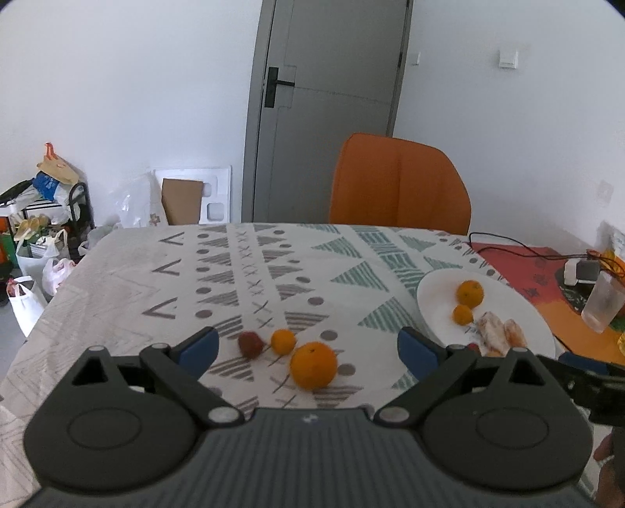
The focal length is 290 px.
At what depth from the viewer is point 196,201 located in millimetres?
1529

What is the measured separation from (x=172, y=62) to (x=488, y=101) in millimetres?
1529

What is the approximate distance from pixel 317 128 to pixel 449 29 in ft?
3.102

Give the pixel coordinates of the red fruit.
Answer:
[250,345]

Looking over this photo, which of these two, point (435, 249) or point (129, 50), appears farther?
point (129, 50)

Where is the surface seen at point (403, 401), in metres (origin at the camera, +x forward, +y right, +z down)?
(0.064, 0.023, 0.035)

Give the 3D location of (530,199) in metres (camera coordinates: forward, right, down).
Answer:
(0.776, 0.764, -0.215)

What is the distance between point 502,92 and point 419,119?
592 millimetres

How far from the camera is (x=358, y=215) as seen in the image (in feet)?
2.390

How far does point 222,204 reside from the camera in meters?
1.611

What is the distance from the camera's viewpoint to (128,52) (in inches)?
40.28

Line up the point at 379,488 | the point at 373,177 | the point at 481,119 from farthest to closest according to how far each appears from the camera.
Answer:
the point at 481,119
the point at 373,177
the point at 379,488

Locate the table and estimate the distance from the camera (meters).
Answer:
[129, 281], 0.317 meters

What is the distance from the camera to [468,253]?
1.615ft

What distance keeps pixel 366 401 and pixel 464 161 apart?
1204mm

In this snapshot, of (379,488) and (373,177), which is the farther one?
(373,177)

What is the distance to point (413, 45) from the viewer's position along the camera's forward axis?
127.6 centimetres

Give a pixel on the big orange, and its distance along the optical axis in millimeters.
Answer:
(313, 365), 227 millimeters

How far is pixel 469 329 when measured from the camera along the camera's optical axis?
1.049 feet

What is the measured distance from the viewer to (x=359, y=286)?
14.63 inches
